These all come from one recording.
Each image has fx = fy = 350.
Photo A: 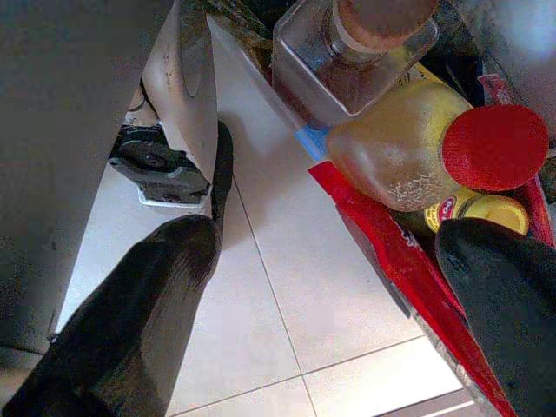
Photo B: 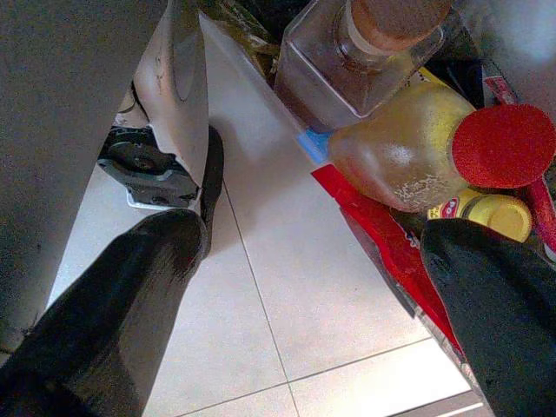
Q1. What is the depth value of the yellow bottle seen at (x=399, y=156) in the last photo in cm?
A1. Its depth is about 17.3 cm.

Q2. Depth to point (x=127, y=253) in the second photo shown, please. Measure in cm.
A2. It's about 7.0 cm away.

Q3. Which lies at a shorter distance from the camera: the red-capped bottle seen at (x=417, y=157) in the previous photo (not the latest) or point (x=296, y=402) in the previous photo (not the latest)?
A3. The red-capped bottle seen at (x=417, y=157) in the previous photo (not the latest) is nearer.

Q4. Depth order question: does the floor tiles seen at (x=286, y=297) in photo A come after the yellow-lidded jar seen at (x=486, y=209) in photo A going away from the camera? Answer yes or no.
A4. yes

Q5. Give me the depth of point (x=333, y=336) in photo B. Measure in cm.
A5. Roughly 61.7 cm.

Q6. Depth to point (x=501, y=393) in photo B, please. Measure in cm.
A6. Depth: 7.1 cm.

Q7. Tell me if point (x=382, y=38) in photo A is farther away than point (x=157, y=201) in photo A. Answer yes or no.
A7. no

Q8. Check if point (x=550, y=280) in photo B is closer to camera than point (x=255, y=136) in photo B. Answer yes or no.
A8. yes

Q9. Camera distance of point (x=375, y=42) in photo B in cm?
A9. About 13.2 cm.

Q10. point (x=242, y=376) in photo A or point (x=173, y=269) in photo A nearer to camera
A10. Pretty sure it's point (x=173, y=269) in photo A.

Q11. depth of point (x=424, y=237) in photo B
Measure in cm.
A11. Around 9.7 cm.

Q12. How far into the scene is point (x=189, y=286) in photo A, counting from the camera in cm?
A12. 7.8 cm or so.

